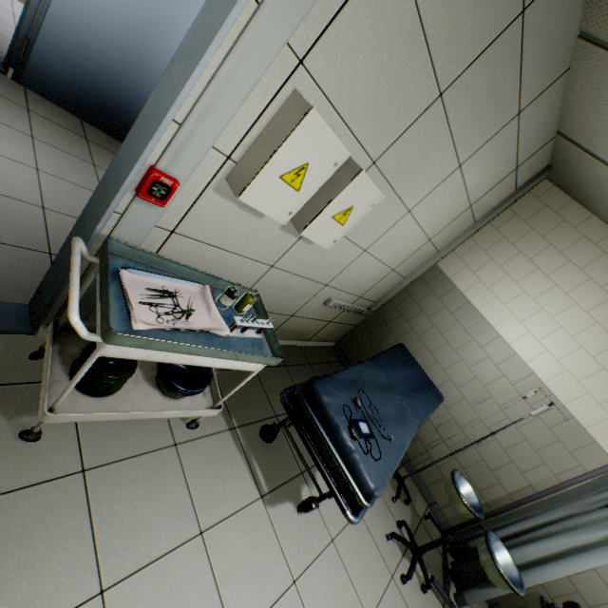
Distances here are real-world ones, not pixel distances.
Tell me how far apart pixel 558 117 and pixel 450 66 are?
1633 millimetres

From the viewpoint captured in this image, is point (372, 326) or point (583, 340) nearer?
point (583, 340)

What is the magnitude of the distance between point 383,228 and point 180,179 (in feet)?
5.72

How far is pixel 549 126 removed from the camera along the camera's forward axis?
257 cm

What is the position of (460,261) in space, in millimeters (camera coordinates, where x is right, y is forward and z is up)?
(1951, 3795, 528)

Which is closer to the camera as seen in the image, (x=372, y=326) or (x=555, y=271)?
(x=555, y=271)

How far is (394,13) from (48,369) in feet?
7.00

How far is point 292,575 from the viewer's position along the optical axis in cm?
190

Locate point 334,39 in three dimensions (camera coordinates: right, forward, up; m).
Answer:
(0.13, 1.23, 1.07)

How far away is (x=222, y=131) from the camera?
1291mm

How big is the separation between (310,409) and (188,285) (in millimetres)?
1037

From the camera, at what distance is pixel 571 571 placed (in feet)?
7.32

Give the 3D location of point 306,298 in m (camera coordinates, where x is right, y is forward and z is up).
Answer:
(0.02, 2.97, 0.05)

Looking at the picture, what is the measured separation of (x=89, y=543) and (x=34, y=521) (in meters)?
0.24

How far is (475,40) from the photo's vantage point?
1549 millimetres

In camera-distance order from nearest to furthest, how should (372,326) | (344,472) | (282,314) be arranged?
(344,472) → (282,314) → (372,326)

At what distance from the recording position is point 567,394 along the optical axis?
309 centimetres

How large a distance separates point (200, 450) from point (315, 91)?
2142 mm

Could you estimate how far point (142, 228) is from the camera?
1479 mm

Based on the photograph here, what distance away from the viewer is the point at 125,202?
1.36 metres

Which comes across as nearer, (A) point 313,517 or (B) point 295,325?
(A) point 313,517

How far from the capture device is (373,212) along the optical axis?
7.67ft

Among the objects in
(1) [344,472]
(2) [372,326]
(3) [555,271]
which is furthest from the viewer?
(2) [372,326]
